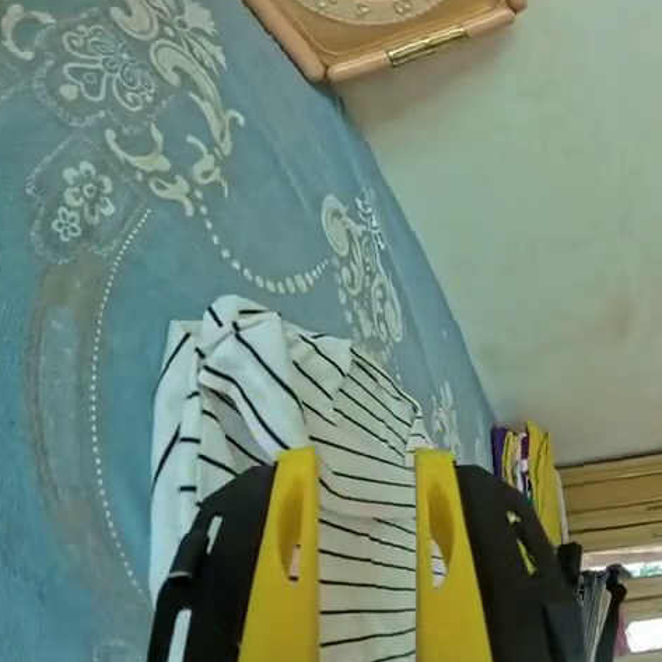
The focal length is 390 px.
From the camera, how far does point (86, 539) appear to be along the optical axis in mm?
148

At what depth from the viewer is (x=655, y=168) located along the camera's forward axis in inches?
28.24

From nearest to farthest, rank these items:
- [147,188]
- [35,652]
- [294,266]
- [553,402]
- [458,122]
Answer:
[35,652]
[147,188]
[294,266]
[458,122]
[553,402]

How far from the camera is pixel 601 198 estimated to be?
2.673 feet

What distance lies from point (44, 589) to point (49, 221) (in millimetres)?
187

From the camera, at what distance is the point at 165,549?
16.8cm

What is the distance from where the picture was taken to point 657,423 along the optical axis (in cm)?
148.6

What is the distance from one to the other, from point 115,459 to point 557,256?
3.576 ft

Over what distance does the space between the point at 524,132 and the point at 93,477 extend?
92.7cm

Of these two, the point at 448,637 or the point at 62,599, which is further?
the point at 62,599

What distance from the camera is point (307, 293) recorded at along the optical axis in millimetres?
426

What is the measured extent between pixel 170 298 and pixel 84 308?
6.5 centimetres

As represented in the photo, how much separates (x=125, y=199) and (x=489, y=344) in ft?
3.973

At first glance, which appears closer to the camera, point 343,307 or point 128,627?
point 128,627

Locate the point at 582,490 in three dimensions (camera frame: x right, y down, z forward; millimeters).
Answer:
(1408, 793, 1765)

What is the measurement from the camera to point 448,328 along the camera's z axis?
1.012m

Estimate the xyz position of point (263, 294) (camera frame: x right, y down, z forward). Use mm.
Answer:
(-59, -34, 356)

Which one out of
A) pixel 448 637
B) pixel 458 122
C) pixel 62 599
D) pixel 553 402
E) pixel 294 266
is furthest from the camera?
pixel 553 402

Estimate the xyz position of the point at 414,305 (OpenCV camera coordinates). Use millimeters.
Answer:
(163, -54, 779)

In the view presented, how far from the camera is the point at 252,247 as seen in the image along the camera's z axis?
0.361 m

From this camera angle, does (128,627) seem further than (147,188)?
No

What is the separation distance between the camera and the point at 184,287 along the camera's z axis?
0.891 feet

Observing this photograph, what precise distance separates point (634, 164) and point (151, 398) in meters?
1.035
